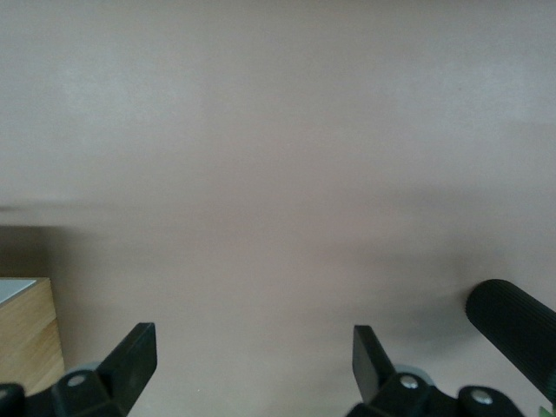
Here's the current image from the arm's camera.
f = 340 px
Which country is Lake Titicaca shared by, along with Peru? Bolivia
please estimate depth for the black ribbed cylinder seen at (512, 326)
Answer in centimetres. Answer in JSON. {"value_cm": 46.6}
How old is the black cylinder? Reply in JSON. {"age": null, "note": "can't tell from the photo"}
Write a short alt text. Black gripper fingers over a plain pale surface, with a wooden-looking block at the left and a black ribbed cylinder at the right.
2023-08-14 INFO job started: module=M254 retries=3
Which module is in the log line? The log line gives the module as M254.
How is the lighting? The lighting is soft and rather dim, with blurry shadows on the pale surface.
